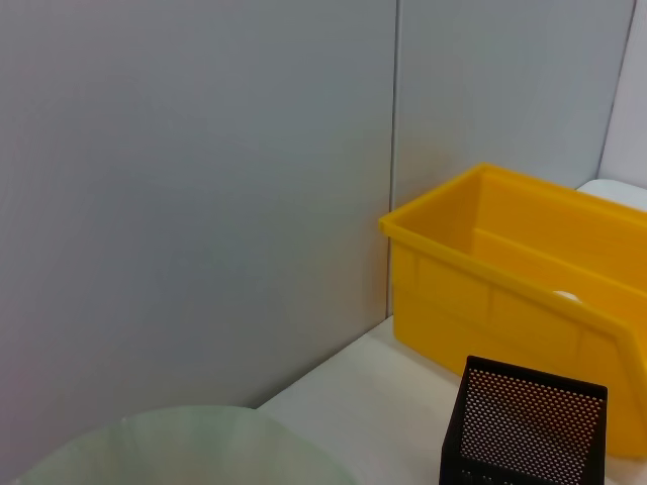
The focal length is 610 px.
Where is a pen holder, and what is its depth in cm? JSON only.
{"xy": [525, 425], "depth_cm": 35.4}
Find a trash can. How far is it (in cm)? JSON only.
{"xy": [505, 294], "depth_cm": 40.4}
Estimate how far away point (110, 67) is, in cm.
29.5
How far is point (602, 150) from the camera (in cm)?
75.6
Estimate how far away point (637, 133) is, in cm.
72.1
